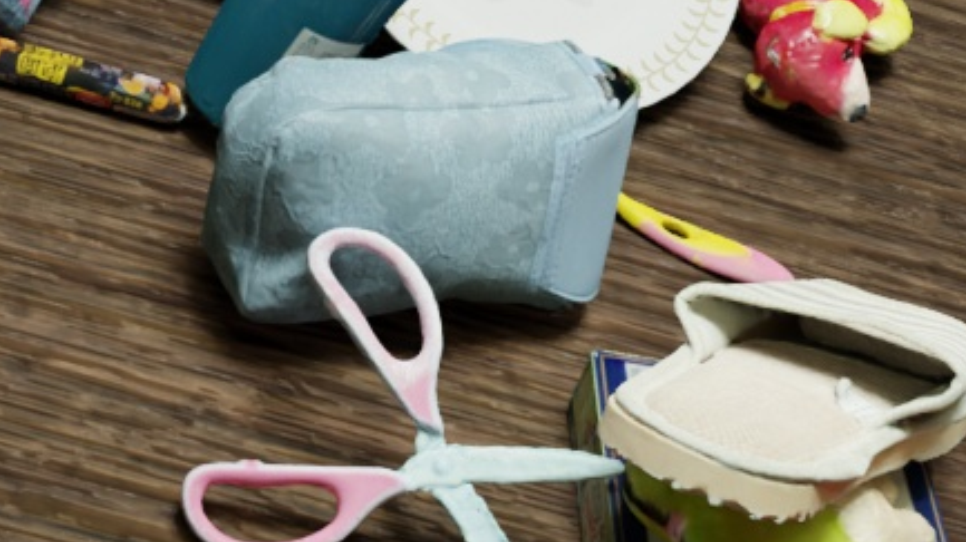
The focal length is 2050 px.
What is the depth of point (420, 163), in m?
0.83
